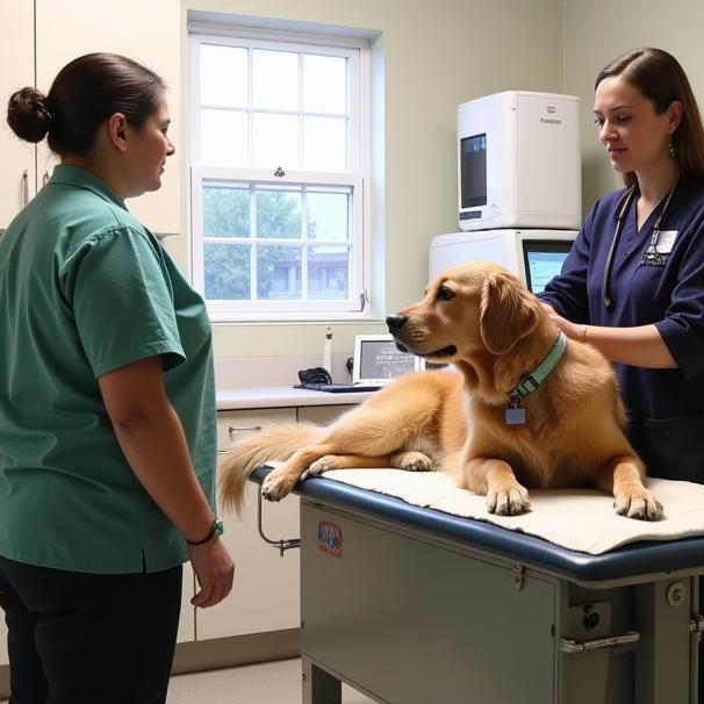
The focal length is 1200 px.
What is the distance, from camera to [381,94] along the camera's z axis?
4797 millimetres

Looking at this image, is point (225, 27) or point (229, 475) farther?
point (225, 27)

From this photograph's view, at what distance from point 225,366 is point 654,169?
2.44m

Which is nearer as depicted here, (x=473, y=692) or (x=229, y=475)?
(x=473, y=692)

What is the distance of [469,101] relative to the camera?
487 centimetres

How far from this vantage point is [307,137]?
4.83 m

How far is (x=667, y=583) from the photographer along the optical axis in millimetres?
1979

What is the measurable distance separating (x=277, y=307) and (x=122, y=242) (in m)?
3.05

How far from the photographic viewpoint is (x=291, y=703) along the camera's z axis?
3598 mm

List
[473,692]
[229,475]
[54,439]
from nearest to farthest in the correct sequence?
[54,439], [473,692], [229,475]

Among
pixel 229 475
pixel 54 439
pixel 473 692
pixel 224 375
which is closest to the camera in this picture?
pixel 54 439

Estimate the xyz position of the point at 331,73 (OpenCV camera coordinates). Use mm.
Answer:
(-78, -1113, 4873)

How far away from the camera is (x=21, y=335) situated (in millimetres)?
1767

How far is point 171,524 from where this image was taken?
5.93ft

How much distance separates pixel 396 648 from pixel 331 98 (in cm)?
285

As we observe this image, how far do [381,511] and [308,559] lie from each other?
779 mm

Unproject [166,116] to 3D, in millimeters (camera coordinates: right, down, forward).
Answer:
(-286, -365, 1907)

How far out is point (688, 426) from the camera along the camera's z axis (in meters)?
2.29

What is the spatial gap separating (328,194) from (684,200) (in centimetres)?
270

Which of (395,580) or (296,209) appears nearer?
(395,580)

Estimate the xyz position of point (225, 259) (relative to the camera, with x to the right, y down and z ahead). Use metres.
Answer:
(-0.48, -0.35, 4.68)

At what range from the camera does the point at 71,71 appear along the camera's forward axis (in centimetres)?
182

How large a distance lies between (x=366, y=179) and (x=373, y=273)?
0.38 m
